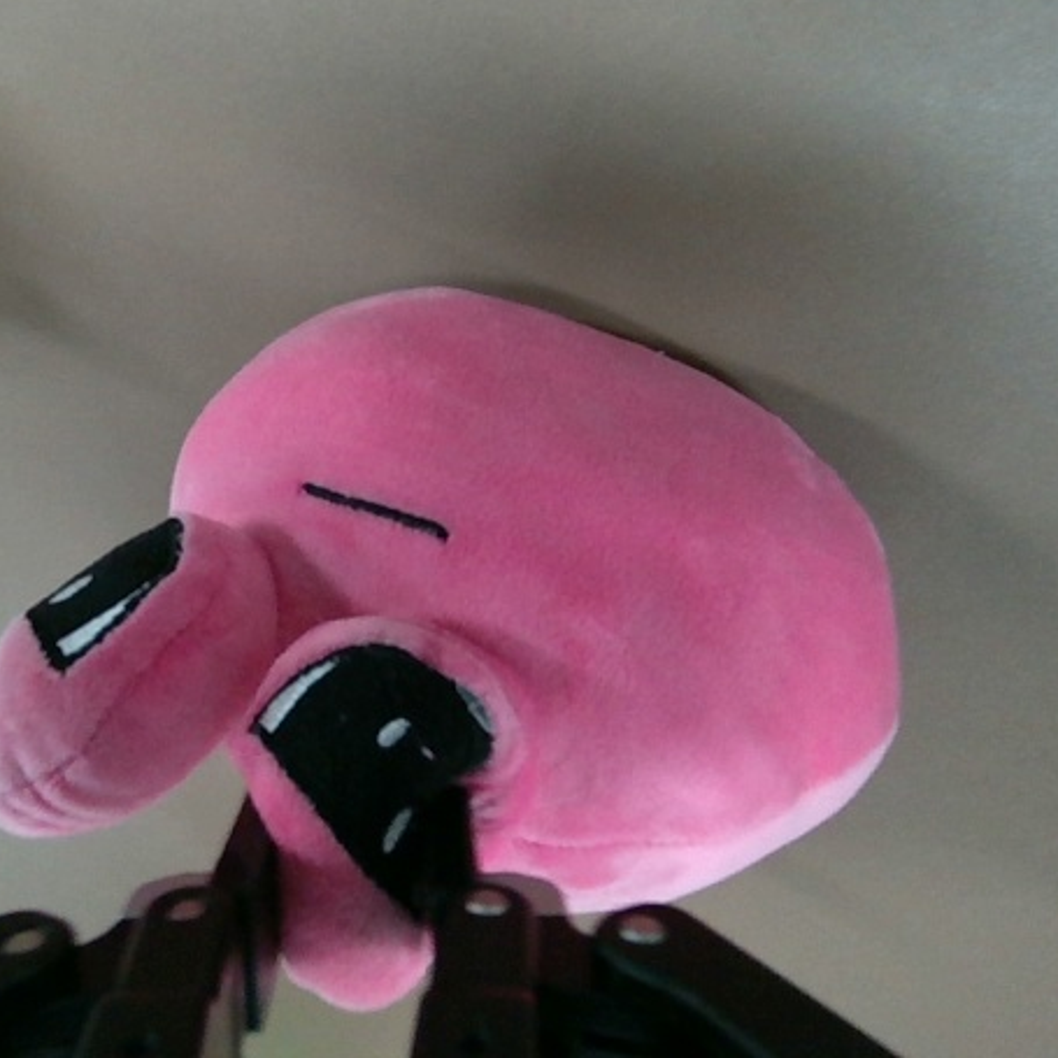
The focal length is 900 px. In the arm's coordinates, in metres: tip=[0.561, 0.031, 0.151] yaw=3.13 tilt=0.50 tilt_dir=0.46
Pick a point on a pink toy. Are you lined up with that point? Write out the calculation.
Pink toy: pixel (484, 547)
Spot straight below the gripper: (583, 544)
Error right in the picture ≈ 0.014 m (measured in the arm's xy plane; from this camera angle, the point appears left of the landing spot)
Error up in the picture ≈ 0.049 m
Picture right, in the arm's axes = (cos(yaw), sin(yaw)) = (cos(3.13), sin(3.13)) = (-1.000, 0.012)
Picture up, in the arm's axes = (-sin(yaw), cos(yaw)) = (-0.012, -1.000)
Move = error right × picture right + error up × picture up = 0.014 × (-1.000, 0.012) + 0.049 × (-0.012, -1.000) = (-0.015, -0.049) m
Goal = tip + move = (0.561, 0.031) + (-0.015, -0.049) = (0.546, -0.018) m
Distance to move = √((-0.015)² + (-0.049)²) = 0.051 m
Lined up (within 0.02 m)? 0.051 ≥ 0.02, so no
